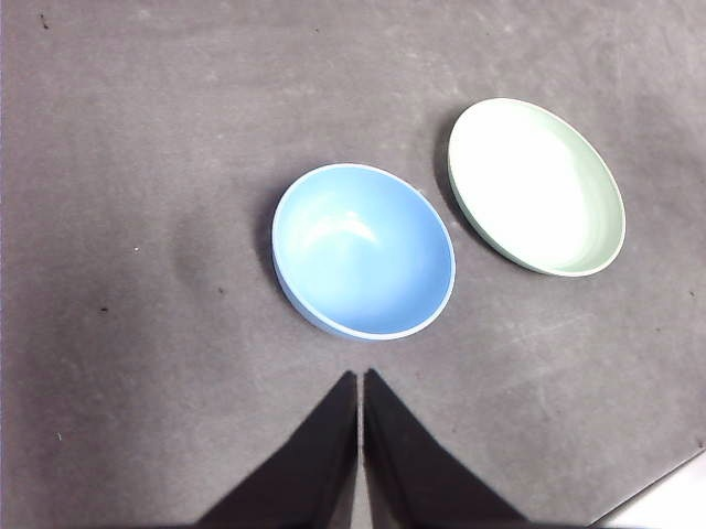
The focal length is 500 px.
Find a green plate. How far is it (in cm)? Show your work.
Pixel: (535, 185)
Endpoints: (460, 115), (609, 264)
Span in pixels = sqrt((609 - 460)**2 + (264 - 115)**2) = 211 px
Real span ~ 20.0 cm
Depth = focal length * real span / span in pixels = 500 * 20.0 / 211 = 47.4 cm
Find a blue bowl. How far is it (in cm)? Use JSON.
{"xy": [362, 250], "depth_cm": 39.8}
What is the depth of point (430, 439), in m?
0.088
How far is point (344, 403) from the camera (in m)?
0.102
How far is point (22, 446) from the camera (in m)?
0.279
